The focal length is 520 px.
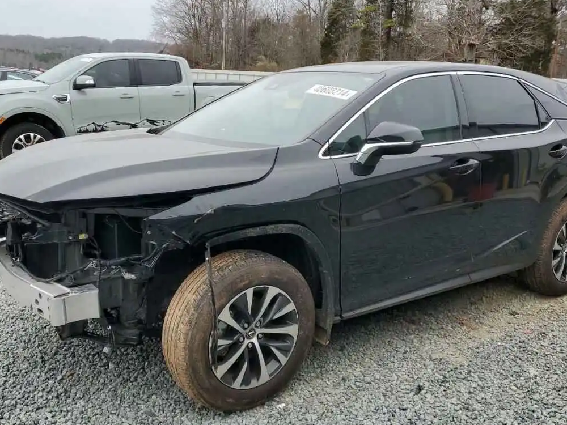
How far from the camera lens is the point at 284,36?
52.2m

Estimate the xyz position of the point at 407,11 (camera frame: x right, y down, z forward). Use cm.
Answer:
(1015, -1637, 4241)

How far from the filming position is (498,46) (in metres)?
31.7

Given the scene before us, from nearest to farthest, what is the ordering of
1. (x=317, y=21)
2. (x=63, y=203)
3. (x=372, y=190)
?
(x=63, y=203) → (x=372, y=190) → (x=317, y=21)

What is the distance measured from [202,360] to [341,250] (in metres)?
0.92

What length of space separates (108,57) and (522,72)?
23.2 ft

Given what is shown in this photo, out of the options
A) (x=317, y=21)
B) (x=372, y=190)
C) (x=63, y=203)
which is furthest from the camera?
(x=317, y=21)

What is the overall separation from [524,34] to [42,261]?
38.6 m

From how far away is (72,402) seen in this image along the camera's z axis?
269cm

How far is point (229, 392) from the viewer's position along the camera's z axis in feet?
8.39

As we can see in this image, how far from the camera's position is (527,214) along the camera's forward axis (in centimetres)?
367

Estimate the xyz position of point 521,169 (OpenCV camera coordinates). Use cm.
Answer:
(164, -30, 357)

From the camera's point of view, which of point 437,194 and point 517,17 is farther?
point 517,17

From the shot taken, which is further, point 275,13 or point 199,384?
point 275,13

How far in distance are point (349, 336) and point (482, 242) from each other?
3.56 ft

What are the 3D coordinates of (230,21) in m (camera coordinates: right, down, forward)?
(-5.56, -20.12, 55.09)

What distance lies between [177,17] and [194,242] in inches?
2424

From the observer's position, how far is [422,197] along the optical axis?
306 centimetres

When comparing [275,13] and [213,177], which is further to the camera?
[275,13]

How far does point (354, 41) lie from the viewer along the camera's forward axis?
1810 inches

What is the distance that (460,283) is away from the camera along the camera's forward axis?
341cm

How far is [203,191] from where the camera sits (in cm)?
244

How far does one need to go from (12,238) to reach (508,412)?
2672mm
